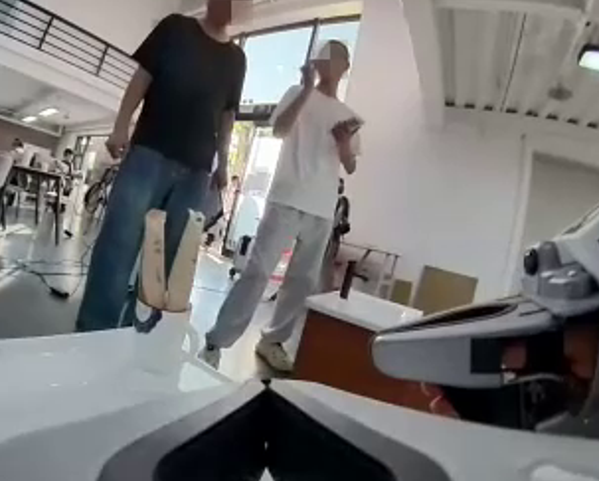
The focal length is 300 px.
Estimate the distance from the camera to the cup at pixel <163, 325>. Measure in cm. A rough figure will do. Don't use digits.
thirty-four centimetres

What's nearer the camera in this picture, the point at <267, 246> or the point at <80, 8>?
the point at <267, 246>

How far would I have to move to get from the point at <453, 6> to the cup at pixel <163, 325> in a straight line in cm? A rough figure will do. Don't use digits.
two hundred thirty-seven centimetres

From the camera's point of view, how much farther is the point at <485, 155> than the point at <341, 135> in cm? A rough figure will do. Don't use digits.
one hundred seventy-three centimetres

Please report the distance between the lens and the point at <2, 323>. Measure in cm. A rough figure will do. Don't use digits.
ninety-four centimetres

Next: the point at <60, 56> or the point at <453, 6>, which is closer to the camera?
the point at <453, 6>

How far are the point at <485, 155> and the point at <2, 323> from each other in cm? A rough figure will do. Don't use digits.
four hundred thirty centimetres

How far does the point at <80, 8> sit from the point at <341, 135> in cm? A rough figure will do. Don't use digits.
five hundred eighty-four centimetres

